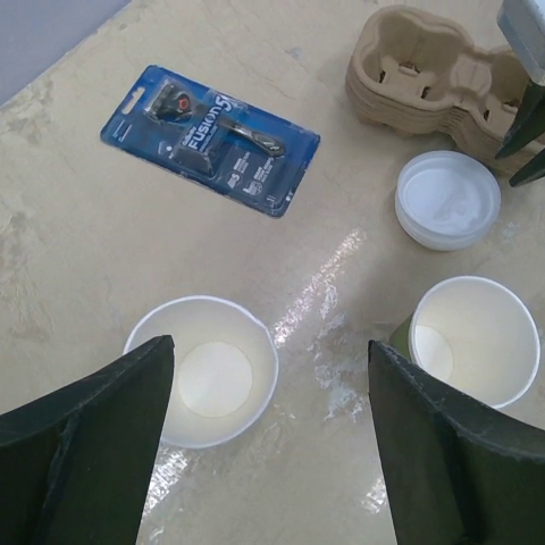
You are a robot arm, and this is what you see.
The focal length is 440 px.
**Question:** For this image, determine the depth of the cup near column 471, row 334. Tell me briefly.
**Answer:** Approximately 14.2 in.

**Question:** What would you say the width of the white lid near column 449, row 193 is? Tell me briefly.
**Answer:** About 3.7 in across.

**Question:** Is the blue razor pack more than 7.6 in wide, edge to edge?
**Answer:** no

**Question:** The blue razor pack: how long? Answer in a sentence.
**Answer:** My estimate is 7.8 in.

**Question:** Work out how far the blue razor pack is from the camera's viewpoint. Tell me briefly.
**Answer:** Around 17.2 in.

